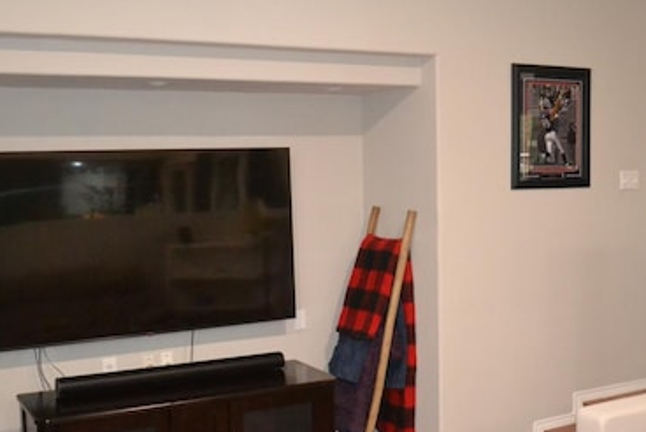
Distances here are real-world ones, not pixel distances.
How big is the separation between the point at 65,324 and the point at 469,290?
1935mm

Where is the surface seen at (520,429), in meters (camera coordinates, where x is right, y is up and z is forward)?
(1.05, -1.13, 4.61)

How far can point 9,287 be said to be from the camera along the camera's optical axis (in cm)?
380

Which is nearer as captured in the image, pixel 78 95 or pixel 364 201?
pixel 78 95

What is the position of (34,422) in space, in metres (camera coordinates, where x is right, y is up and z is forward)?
(-1.17, -0.84, 3.61)

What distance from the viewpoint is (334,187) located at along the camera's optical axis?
4.73 meters

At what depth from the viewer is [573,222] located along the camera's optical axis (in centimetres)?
468

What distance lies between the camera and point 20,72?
11.3ft

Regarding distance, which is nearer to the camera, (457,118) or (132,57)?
(132,57)

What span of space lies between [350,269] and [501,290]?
830 millimetres

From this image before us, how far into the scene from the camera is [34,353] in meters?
4.06

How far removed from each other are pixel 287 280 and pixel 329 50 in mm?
1190

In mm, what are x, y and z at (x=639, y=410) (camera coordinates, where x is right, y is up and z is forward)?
(1288, -788, 3508)

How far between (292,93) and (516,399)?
1996mm

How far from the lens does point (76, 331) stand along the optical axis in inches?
155

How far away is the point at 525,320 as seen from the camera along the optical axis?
4.57m

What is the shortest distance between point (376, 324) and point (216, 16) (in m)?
1.72

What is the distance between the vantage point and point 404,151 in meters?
4.47

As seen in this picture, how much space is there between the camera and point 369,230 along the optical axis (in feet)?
15.3

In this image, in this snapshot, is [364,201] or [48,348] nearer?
[48,348]

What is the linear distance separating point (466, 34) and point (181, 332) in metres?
2.04
